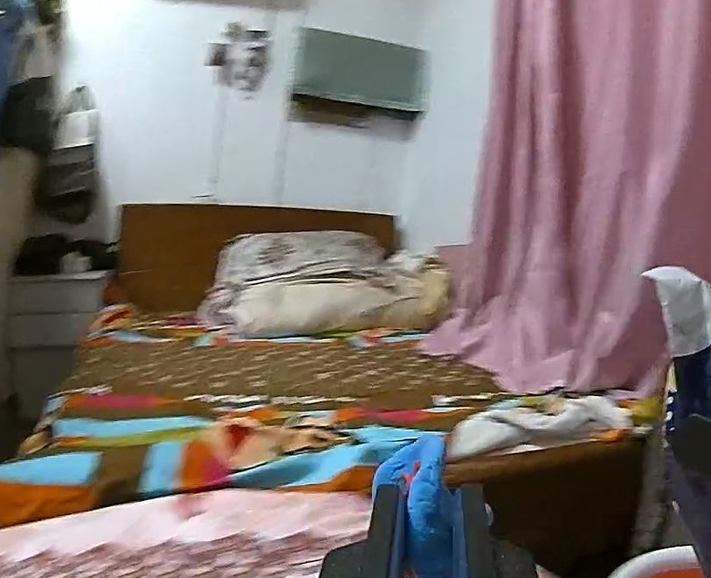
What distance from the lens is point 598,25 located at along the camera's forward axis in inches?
55.30

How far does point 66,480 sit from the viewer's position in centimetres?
58.1

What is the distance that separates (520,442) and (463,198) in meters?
1.682

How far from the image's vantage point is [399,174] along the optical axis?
115.35 inches

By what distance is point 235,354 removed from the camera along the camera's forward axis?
1.685 metres

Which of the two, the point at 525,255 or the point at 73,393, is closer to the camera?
the point at 73,393

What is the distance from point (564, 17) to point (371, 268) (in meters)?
1.287

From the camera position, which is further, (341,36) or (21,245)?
(341,36)

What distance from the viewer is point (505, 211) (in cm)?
173.4

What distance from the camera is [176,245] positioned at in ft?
8.171

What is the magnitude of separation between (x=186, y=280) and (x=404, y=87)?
1.521m

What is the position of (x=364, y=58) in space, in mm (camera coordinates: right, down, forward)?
(18, -1258, 2739)

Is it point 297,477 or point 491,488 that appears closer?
point 297,477

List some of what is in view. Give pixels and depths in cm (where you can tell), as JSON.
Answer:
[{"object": "bed", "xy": [261, 392]}, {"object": "blue scrap", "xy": [431, 532], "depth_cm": 10.5}]

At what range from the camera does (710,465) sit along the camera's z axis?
0.434 feet

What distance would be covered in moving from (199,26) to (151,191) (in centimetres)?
90.2

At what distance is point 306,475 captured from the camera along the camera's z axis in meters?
0.738

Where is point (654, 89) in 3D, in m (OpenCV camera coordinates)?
(0.772, -0.569, 1.216)
